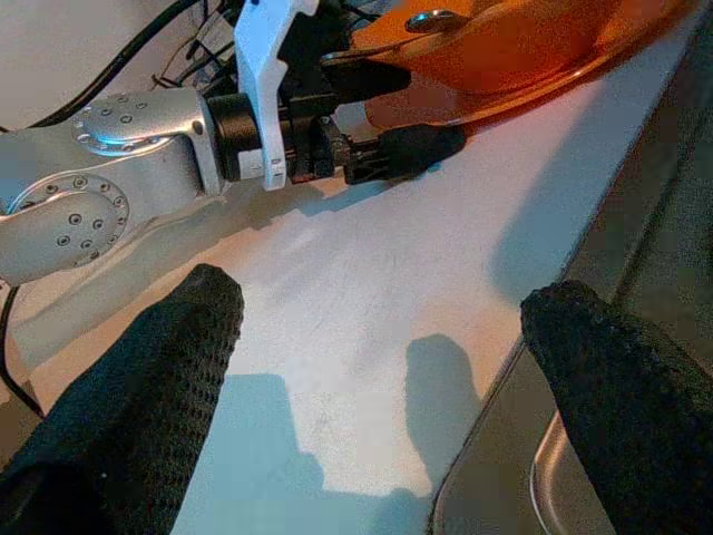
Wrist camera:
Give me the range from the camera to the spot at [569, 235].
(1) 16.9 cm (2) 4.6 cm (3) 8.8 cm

(1) 16.9 cm

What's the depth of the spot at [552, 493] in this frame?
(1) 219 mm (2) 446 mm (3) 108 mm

(3) 108 mm

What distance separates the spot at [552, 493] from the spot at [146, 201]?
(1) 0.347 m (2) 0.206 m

(2) 0.206 m

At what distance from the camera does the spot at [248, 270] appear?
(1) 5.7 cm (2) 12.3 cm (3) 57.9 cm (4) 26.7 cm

(4) 26.7 cm

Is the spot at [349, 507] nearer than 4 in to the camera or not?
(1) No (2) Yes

(1) No

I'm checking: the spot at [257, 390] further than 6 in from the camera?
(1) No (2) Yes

(2) Yes

